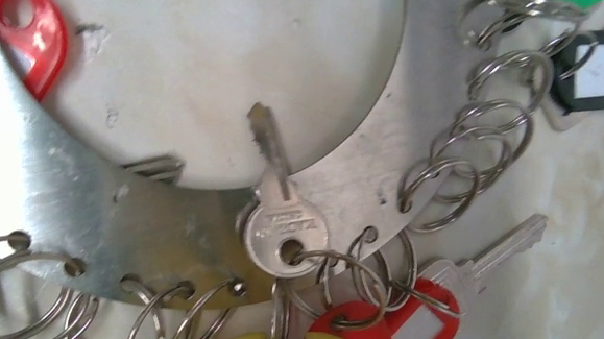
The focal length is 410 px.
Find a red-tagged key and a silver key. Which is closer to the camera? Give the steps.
Red-tagged key: pixel (42, 41), depth ≈ 7.9 cm
Silver key: pixel (468, 273), depth ≈ 11.8 cm
Compare the depths: 7.9 < 11.8
Answer: red-tagged key
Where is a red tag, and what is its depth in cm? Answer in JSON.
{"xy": [396, 318], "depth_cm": 10.8}
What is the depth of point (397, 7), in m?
0.100
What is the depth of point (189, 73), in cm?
9.0
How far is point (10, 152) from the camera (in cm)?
8.2
